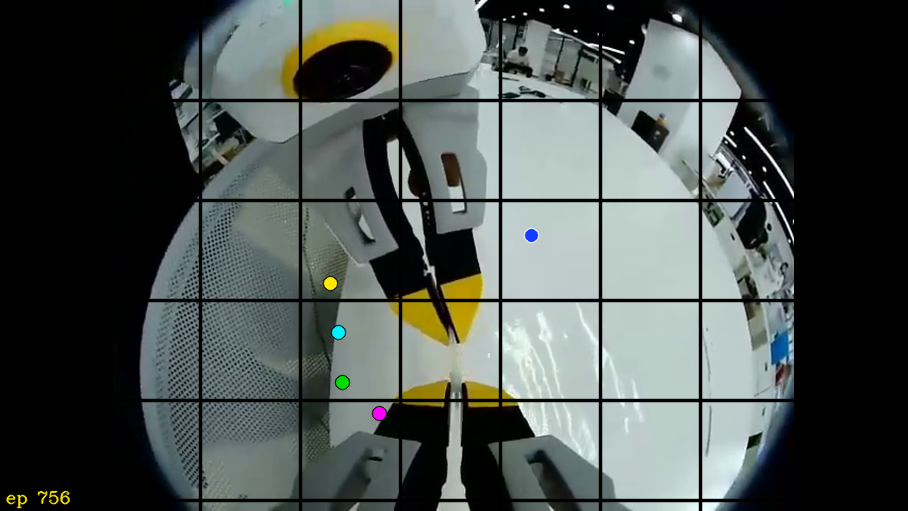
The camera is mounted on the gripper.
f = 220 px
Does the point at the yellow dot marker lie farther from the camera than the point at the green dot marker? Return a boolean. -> true
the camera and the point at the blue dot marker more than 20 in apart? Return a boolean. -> false
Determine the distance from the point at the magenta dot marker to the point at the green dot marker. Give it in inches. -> 1.7
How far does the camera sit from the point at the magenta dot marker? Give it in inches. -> 6.1
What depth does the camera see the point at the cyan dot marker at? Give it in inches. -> 7.3
